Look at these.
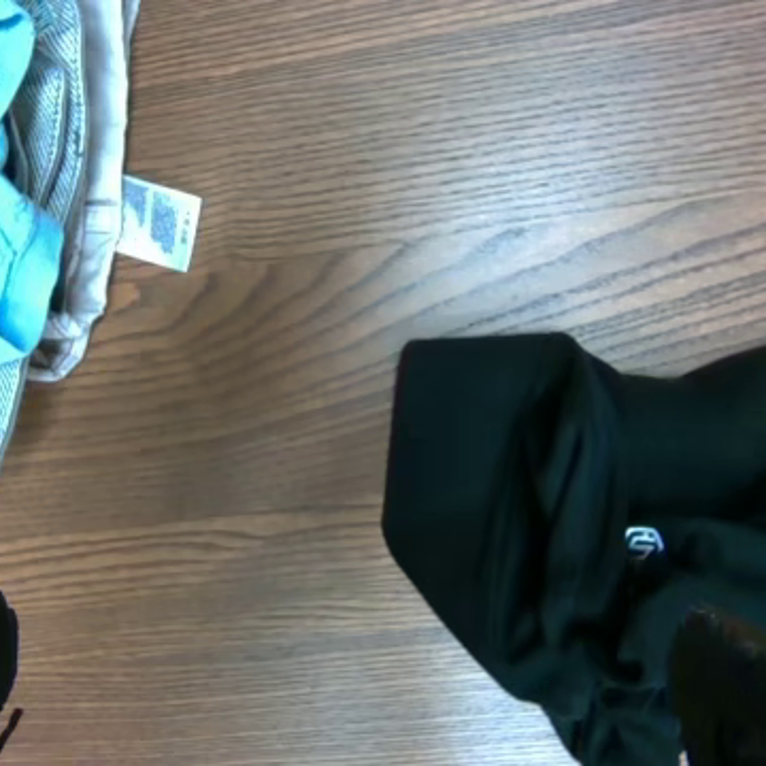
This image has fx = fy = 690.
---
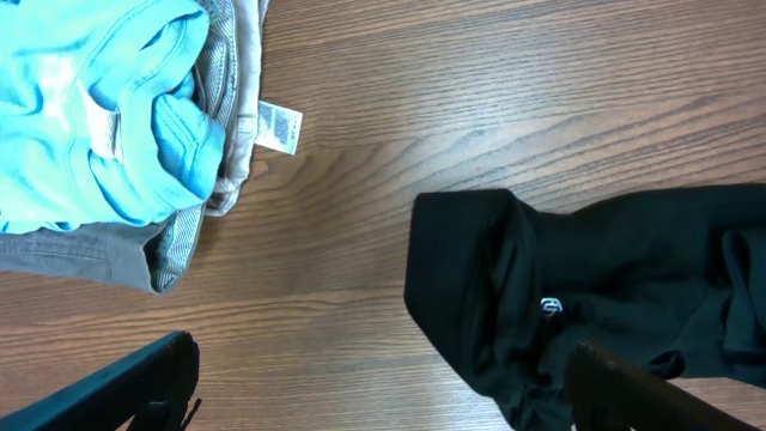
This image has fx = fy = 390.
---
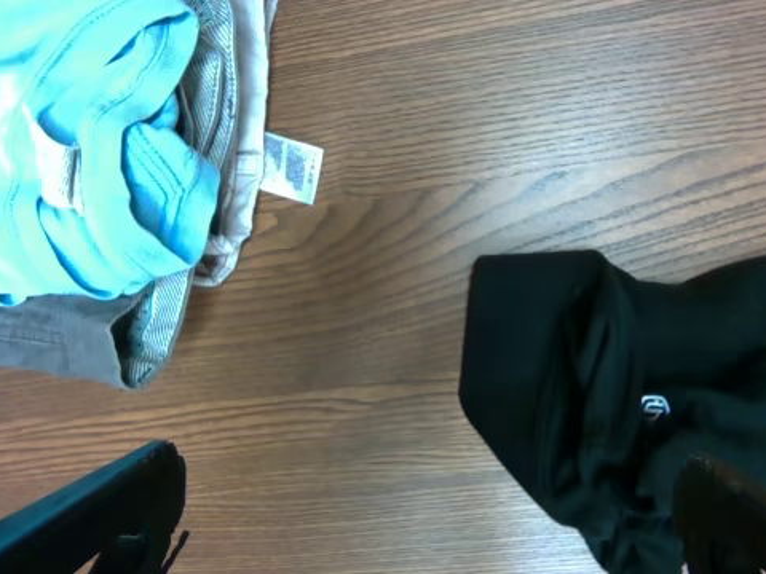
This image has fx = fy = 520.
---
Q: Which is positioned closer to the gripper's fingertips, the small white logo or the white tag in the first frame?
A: The small white logo
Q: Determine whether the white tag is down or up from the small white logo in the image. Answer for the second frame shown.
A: Up
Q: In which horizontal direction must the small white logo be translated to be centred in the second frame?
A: Left
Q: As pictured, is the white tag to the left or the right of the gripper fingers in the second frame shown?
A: Left
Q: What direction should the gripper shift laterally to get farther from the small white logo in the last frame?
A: Left
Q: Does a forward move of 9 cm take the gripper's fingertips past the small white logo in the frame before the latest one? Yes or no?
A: No
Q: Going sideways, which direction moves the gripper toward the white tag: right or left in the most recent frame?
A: Left
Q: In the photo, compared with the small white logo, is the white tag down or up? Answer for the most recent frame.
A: Up
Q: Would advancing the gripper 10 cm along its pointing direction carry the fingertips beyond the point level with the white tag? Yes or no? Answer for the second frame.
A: No
